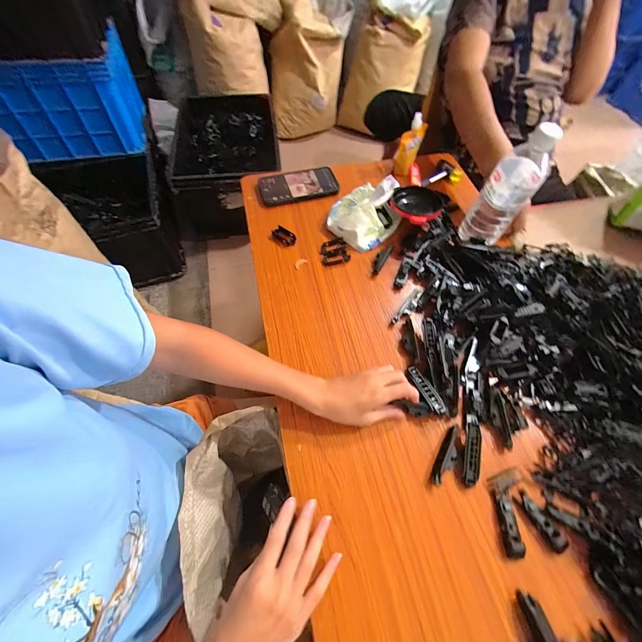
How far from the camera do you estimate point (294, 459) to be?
1.277ft

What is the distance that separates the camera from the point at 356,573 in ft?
1.08

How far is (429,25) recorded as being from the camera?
143.9 centimetres

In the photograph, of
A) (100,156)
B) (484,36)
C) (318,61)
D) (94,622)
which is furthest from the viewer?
(318,61)

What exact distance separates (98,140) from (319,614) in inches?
65.90

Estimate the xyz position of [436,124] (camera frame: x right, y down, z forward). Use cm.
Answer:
(31.1, -52.9, 81.4)

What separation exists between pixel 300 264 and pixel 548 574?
1.723 ft

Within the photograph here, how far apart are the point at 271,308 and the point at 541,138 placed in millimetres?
448

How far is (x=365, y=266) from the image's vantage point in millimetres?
543

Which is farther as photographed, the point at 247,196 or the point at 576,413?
the point at 247,196

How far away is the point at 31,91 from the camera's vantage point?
109.7 cm

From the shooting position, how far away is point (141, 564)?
284 mm

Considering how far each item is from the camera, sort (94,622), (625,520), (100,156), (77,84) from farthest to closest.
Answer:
(100,156) → (77,84) → (625,520) → (94,622)

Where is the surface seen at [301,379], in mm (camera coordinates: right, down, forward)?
(-24, 74, 379)

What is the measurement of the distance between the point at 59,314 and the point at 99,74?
4.504 feet

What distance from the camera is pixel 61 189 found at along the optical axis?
1.29m

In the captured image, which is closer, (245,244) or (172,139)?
(245,244)

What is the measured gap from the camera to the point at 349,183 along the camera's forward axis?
2.229ft

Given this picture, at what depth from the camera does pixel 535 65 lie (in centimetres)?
67.9

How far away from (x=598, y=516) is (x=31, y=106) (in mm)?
1904

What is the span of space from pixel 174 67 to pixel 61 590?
2.45 meters

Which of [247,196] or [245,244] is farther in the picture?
[245,244]

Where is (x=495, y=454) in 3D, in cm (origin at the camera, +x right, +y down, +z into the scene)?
(23.0, 17.6, 39.8)
